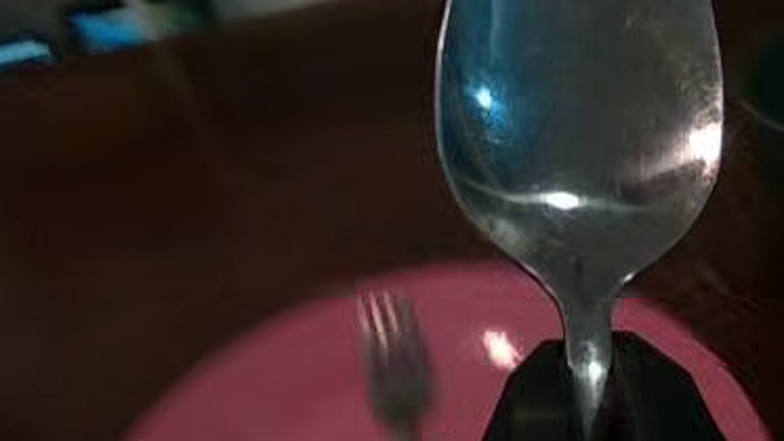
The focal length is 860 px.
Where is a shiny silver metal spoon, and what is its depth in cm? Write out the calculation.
Location: (579, 76)
Opposite edges: (436, 131), (721, 131)
Size in the image = 721 − 436 = 285 px
True size ≈ 4.2 cm
Depth = focal length × true size ÷ size in the image = 860 × 4.2 ÷ 285 = 12.7 cm
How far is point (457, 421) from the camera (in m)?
0.26
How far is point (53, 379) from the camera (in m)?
0.35
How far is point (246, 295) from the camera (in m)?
0.37
